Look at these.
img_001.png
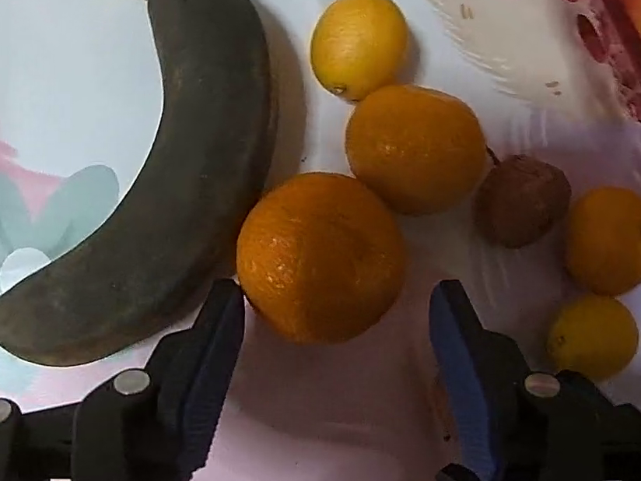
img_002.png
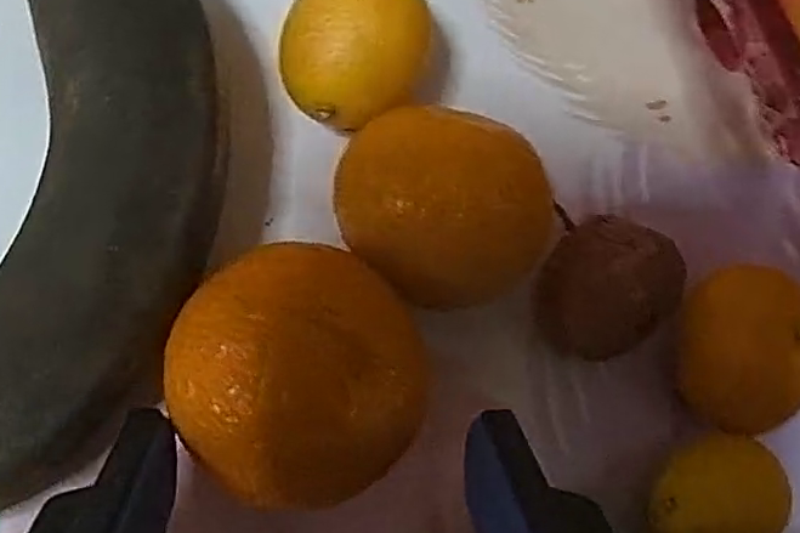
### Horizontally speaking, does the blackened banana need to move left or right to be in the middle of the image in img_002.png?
right

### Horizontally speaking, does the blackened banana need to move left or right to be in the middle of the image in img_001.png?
right

